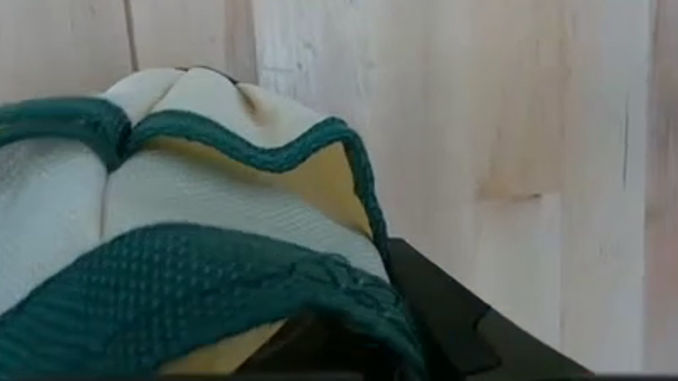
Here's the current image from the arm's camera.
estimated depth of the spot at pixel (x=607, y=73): 9.6 in
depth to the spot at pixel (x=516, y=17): 9.0 in
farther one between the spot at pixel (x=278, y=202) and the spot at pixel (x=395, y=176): The spot at pixel (x=395, y=176)
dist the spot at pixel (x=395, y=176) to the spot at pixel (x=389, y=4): 2.7 in
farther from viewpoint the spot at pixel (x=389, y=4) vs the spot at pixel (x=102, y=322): The spot at pixel (x=389, y=4)
